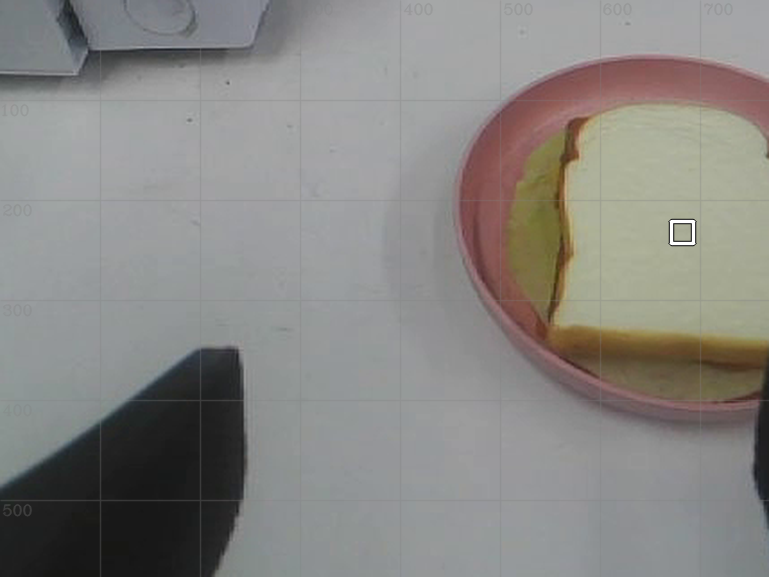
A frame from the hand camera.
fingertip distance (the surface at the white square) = 27.5 cm.
